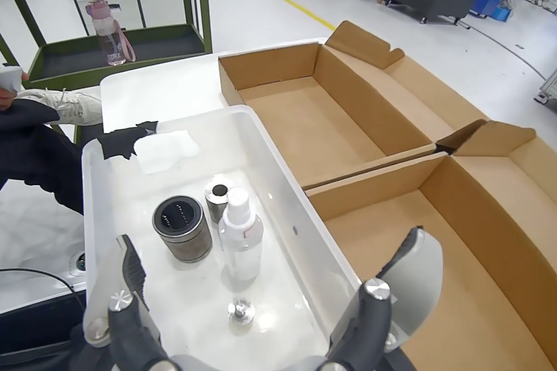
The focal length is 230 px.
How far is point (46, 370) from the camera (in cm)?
45.8
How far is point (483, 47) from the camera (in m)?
2.222
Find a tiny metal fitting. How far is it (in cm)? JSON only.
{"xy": [241, 312], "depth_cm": 21.0}
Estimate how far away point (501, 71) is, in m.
1.950
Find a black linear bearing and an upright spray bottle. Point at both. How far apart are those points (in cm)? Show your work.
Black linear bearing: at (181, 232), depth ≈ 22.3 cm
Upright spray bottle: at (241, 238), depth ≈ 18.1 cm
Gap across the image ≈ 6.1 cm
Depth gap = 22.3 − 18.1 = 4.2 cm
Total distance = √(gap across the image² + depth gap²) = √(6.1² + 4.2²) = 7.4 cm
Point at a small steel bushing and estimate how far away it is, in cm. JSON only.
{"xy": [216, 201], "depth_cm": 26.6}
